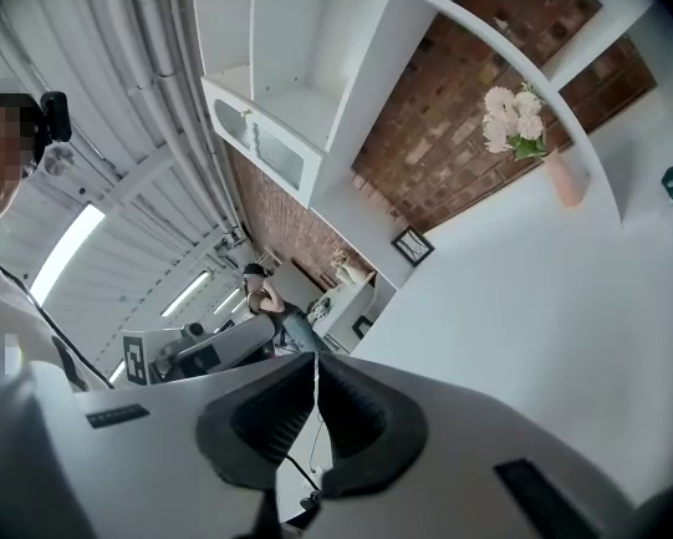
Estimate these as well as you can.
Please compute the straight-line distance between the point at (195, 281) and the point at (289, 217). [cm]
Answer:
240.4
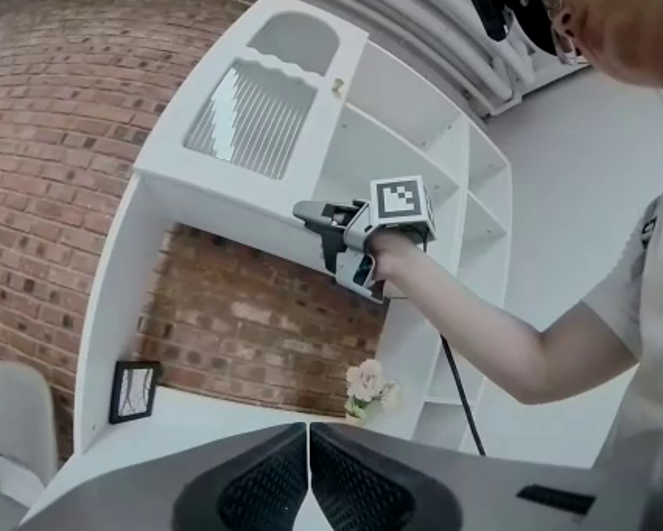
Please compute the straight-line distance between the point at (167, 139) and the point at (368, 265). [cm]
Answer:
37.8
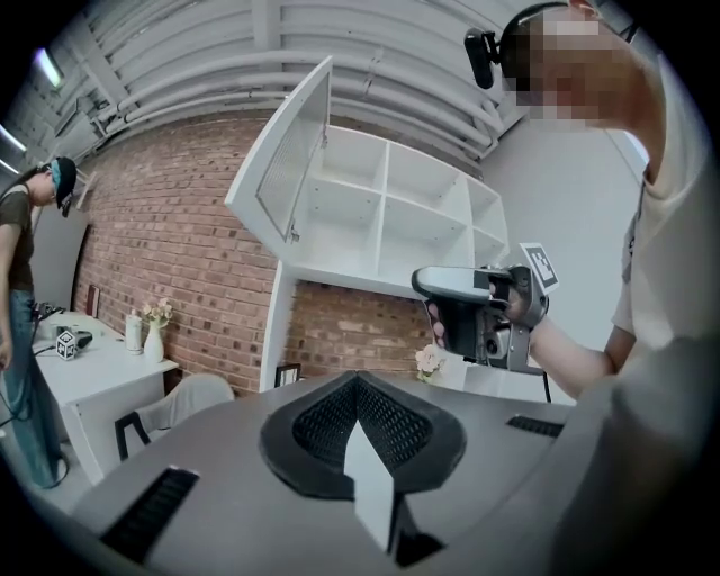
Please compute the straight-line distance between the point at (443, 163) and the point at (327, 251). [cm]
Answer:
71.1
